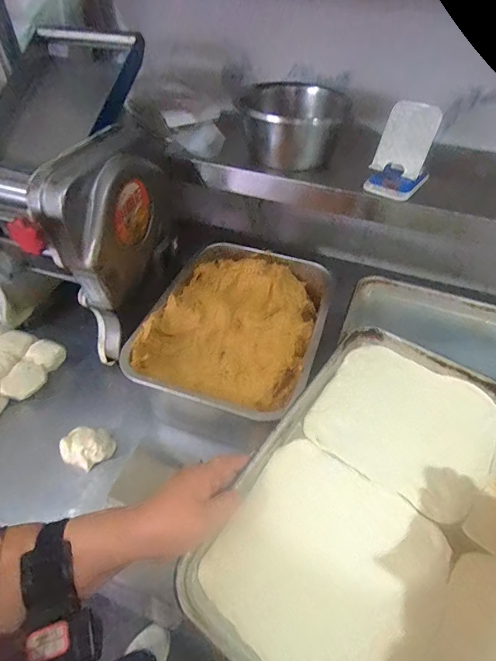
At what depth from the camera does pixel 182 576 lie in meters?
0.33

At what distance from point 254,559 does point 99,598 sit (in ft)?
3.08

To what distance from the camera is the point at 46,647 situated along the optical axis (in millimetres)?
278

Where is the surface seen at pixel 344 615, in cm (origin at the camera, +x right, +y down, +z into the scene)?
(8.5, 24.9, 33.2)

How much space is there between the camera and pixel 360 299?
0.66 m

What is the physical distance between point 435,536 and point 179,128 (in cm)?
72.8

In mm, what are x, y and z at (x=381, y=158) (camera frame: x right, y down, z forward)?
(202, -260, 577)

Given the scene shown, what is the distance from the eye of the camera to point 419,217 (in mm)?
670

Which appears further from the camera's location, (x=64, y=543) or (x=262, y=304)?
(x=262, y=304)

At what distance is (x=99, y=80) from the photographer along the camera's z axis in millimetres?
696

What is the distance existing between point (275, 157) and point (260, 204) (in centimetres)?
30.0

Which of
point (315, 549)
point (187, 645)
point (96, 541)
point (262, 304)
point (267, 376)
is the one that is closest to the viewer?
point (96, 541)

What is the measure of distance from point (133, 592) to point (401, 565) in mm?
983

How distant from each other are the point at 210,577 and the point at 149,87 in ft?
2.81

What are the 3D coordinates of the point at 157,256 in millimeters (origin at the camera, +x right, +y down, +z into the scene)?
(-165, -136, 699)

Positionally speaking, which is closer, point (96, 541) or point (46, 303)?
point (96, 541)

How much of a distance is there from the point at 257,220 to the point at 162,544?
826mm

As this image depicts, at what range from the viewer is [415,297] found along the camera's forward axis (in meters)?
0.64

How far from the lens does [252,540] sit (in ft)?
1.22

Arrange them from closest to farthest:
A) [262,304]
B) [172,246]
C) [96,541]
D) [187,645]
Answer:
[96,541] < [262,304] < [172,246] < [187,645]

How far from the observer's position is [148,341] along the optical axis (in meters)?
0.56

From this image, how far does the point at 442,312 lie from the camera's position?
24.76 inches

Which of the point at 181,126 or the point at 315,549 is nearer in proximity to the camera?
the point at 315,549
